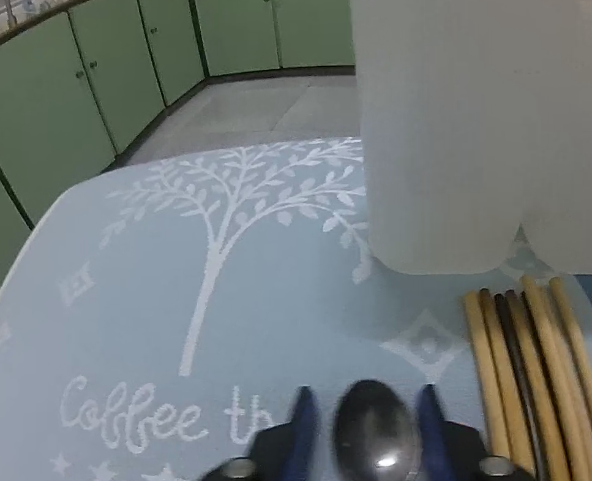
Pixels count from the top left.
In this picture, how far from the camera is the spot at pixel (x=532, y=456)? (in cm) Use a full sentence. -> From the lens, the spot at pixel (x=532, y=456) is about 8.6 centimetres away.
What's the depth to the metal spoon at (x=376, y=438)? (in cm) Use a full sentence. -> The camera is separated from the metal spoon at (x=376, y=438) by 10.0 centimetres.
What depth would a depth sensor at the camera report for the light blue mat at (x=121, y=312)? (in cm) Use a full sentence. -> The light blue mat at (x=121, y=312) appears at a camera distance of 16.8 centimetres.
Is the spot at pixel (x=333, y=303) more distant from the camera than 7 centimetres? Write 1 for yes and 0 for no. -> 1
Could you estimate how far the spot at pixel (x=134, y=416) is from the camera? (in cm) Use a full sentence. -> In this image, the depth of the spot at pixel (x=134, y=416) is roughly 12.7 centimetres.
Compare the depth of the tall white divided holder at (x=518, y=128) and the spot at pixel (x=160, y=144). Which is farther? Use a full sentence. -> Of the tall white divided holder at (x=518, y=128) and the spot at pixel (x=160, y=144), the more remote from the camera is the spot at pixel (x=160, y=144).
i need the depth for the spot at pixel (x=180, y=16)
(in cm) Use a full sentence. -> The spot at pixel (x=180, y=16) sits 170.0 centimetres from the camera.
